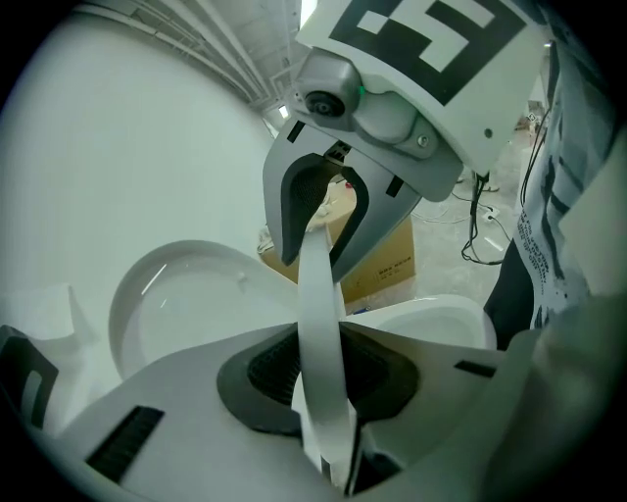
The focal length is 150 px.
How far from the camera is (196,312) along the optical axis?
20.4cm

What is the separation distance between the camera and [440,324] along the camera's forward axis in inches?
16.13

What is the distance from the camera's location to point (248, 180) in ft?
3.277

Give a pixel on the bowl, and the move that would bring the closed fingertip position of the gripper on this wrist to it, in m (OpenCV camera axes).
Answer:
[431, 323], offset (0.407, 0.209, 0.310)

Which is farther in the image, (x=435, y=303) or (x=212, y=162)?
(x=212, y=162)

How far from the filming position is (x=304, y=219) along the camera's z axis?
0.463ft

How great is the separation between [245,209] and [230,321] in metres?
0.731

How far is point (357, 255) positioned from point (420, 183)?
0.232 ft

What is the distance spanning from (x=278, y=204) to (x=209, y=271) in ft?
0.812

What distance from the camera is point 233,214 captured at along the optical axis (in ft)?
2.271

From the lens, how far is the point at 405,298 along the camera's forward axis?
0.839 meters

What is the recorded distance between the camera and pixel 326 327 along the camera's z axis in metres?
0.067

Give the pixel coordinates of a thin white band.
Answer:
[318, 323]

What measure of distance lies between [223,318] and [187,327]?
7.2cm

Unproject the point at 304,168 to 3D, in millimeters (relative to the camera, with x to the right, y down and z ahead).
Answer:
(-9, -66, 111)

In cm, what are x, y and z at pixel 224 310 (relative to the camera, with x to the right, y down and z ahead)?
(-17.7, 11.9, 25.2)

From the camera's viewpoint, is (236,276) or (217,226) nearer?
(236,276)

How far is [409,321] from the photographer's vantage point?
17.10 inches

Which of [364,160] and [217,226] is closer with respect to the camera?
[364,160]
